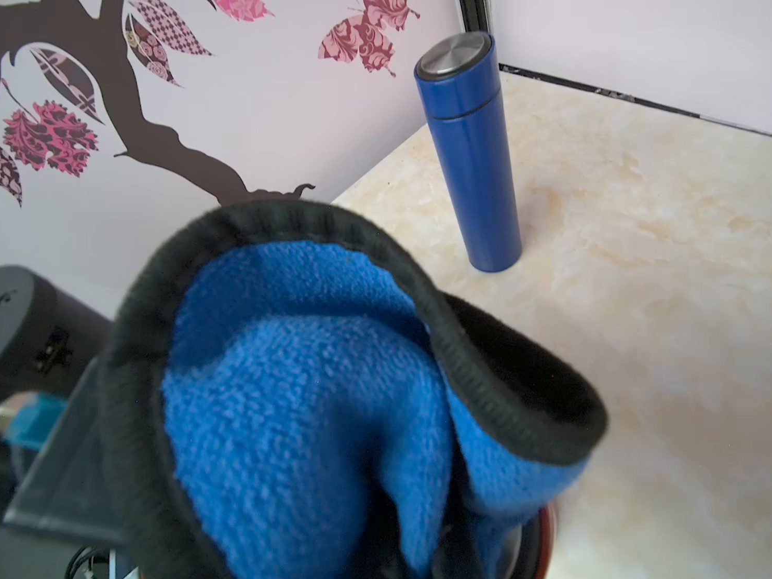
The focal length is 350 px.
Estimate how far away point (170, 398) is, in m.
0.07
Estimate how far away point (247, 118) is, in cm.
53.0
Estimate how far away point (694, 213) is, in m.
0.39
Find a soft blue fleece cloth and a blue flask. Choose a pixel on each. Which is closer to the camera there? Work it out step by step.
Soft blue fleece cloth: pixel (312, 403), depth ~ 6.9 cm
Blue flask: pixel (457, 74), depth ~ 25.4 cm
Depths: 6.9 < 25.4
Closer to the camera: soft blue fleece cloth
